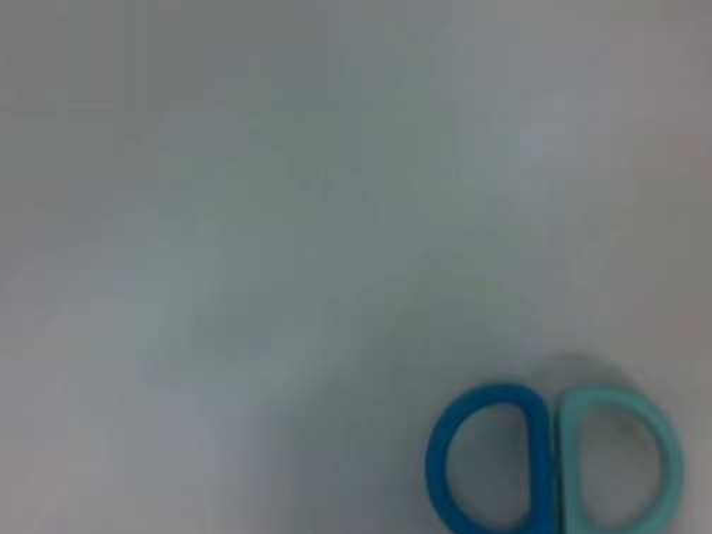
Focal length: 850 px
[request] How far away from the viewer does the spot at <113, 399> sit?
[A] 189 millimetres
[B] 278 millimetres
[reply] A
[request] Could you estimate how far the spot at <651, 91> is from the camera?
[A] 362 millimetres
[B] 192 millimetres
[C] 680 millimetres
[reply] B
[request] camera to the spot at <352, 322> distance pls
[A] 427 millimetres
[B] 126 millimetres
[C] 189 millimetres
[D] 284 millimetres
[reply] C
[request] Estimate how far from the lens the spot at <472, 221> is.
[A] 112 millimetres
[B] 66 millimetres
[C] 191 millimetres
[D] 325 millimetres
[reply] C
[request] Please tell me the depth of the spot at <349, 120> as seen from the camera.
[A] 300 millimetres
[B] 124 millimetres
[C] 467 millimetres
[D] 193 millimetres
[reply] D
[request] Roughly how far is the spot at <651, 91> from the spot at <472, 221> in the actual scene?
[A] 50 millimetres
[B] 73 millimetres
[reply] A
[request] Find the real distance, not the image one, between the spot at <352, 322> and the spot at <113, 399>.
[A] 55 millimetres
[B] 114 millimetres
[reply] A
